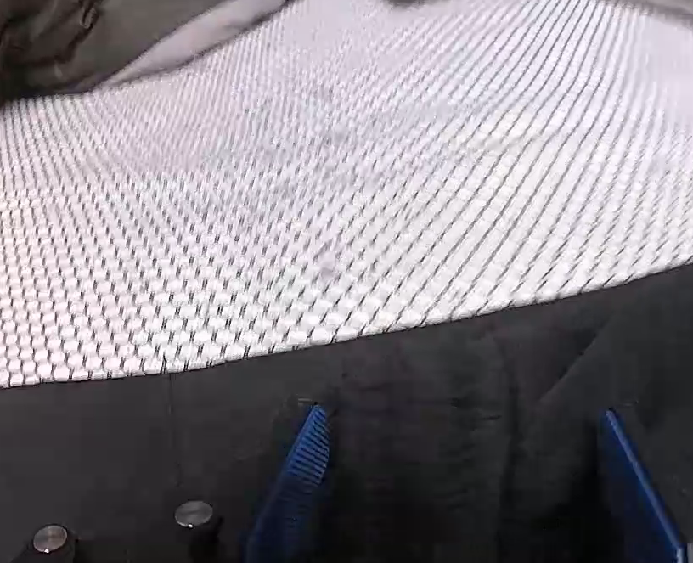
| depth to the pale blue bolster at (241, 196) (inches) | Not in the image |
